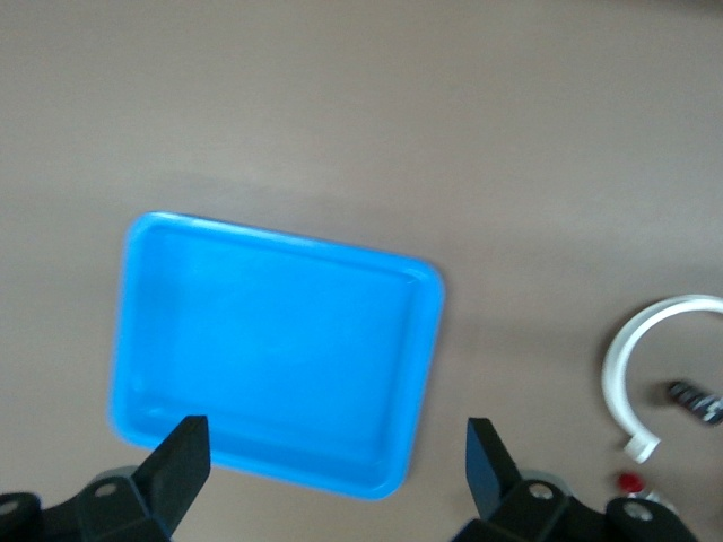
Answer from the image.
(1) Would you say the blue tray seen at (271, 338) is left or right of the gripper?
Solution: left
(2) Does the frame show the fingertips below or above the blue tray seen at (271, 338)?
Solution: below
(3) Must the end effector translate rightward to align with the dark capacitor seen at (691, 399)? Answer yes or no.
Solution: yes
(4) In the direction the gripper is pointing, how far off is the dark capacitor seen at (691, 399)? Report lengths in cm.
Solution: ~25.1 cm
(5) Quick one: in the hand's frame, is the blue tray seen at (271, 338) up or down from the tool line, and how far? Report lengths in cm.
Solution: 3.5 cm down
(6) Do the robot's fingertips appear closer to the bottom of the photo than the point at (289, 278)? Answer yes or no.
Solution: yes
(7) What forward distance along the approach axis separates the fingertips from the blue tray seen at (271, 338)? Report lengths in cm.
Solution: ~31.8 cm
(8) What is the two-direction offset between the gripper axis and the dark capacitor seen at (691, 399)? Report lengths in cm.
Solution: 32.7 cm right / 8.0 cm down
